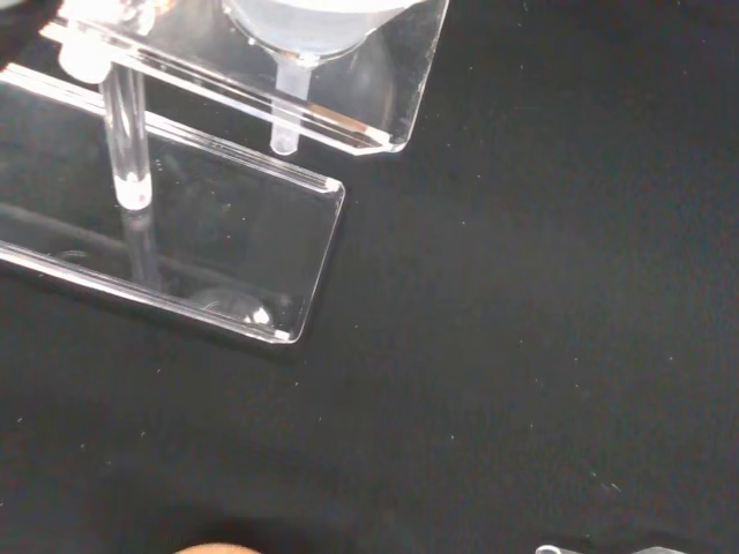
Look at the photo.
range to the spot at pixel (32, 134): 359 mm
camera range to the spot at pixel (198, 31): 198 mm
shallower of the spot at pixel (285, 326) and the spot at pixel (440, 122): the spot at pixel (285, 326)
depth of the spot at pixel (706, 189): 460 mm
